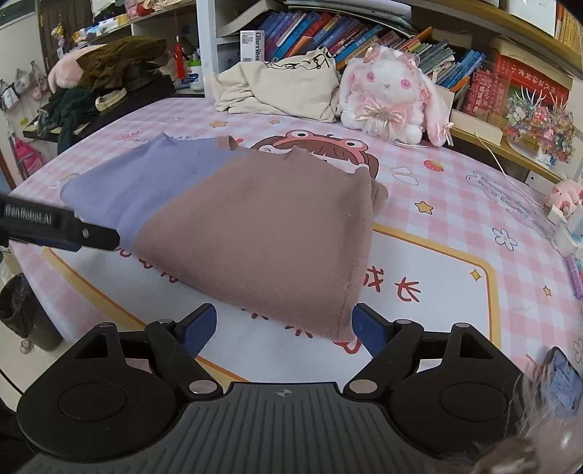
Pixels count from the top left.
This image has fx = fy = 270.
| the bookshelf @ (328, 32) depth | 473 millimetres |
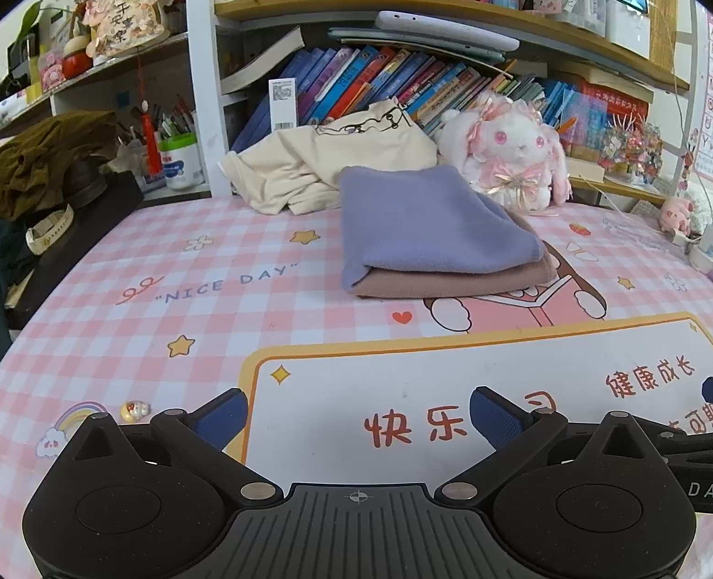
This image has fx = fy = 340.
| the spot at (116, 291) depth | 323 millimetres |
